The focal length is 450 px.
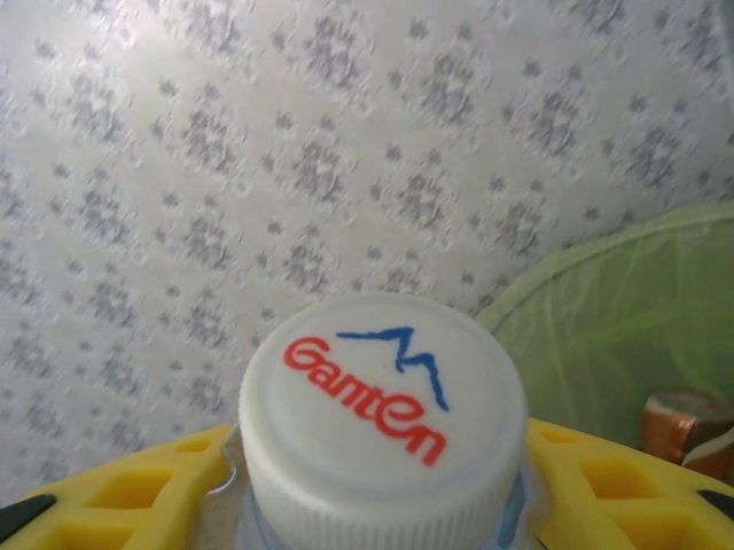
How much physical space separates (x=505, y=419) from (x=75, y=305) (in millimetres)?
453

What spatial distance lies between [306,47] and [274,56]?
2.4 centimetres

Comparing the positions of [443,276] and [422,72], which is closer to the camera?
[422,72]

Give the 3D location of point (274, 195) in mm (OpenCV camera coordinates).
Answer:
(-76, -65, 364)

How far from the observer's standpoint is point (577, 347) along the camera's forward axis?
336 millimetres

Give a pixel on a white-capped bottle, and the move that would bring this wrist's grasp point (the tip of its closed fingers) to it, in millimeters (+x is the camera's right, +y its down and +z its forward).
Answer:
(385,402), offset (1, -17, -27)

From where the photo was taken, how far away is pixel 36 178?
35.8 centimetres

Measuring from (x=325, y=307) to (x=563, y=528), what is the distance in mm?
51

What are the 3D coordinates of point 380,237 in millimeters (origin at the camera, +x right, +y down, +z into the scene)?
(10, -32, 381)

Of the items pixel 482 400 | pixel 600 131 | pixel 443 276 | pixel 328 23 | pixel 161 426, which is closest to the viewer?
pixel 482 400

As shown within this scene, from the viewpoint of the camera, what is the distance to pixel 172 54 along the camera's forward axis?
31.7cm

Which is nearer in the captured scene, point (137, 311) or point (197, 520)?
point (197, 520)

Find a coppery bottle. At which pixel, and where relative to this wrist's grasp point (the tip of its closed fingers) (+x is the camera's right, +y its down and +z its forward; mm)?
(686,430), offset (228, 76, 226)

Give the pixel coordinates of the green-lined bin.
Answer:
(607, 321)

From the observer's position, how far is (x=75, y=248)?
386 mm

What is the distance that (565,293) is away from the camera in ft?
1.060

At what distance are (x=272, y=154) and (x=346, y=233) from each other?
8.7 centimetres

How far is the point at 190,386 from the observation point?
45.6cm

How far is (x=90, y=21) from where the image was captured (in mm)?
308

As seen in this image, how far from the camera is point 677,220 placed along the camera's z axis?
0.969 feet
